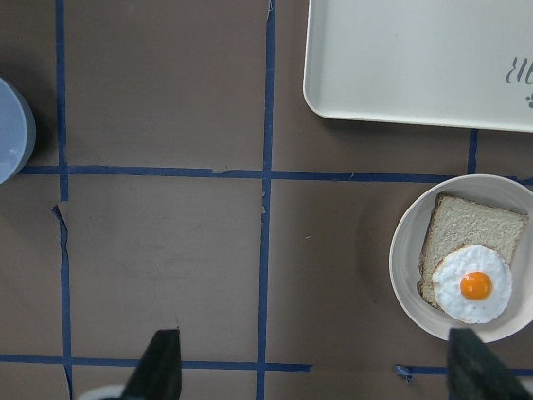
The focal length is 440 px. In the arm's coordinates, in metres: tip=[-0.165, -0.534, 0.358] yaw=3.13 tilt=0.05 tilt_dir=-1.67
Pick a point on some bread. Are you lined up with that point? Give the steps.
Bread: pixel (461, 223)
Spot straight below the gripper: (288, 212)
Offset right in the image: about 0.197 m
Offset up in the image: about -0.014 m
Image right, in the arm's axes = (cos(yaw), sin(yaw)) = (cos(3.13), sin(3.13)) = (-1.000, 0.012)
Image up, in the arm's axes = (-sin(yaw), cos(yaw)) = (-0.012, -1.000)
Move = offset right * image right + offset up * image up = 0.197 * (-1.000, 0.012) + (-0.014) * (-0.012, -1.000) = (-0.197, 0.016) m
Goal = tip + move = (-0.165, -0.534) + (-0.197, 0.016) = (-0.362, -0.518) m
Length of the move = sqrt((-0.197)^2 + 0.016^2) = 0.198 m
Lined up (within 0.02 m)? 0.198 >= 0.02, so no
